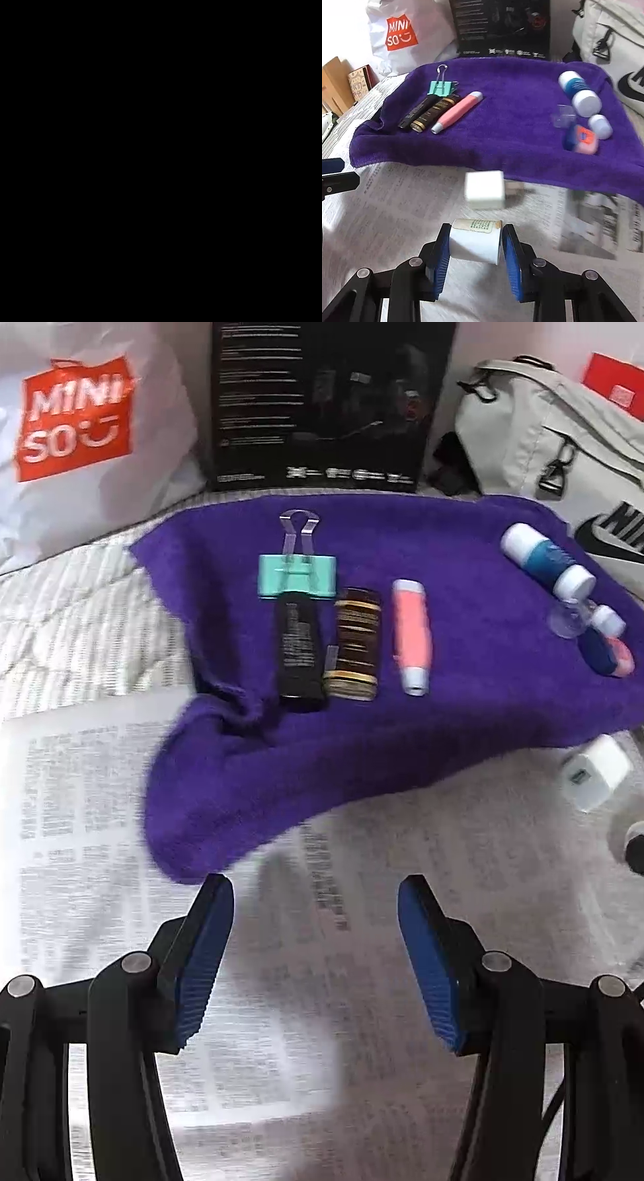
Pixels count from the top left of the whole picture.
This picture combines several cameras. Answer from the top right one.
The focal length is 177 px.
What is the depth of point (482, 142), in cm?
14.2
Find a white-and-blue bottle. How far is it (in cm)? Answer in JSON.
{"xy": [578, 93], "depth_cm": 17.1}
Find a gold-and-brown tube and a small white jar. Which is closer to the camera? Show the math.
Gold-and-brown tube: pixel (435, 110), depth ≈ 21.6 cm
Small white jar: pixel (474, 239), depth ≈ 10.3 cm
Compare the depths: 10.3 < 21.6
Answer: small white jar
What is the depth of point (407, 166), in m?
0.192
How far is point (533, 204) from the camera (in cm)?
14.8
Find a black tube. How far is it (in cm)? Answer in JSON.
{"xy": [417, 110], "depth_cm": 22.4}
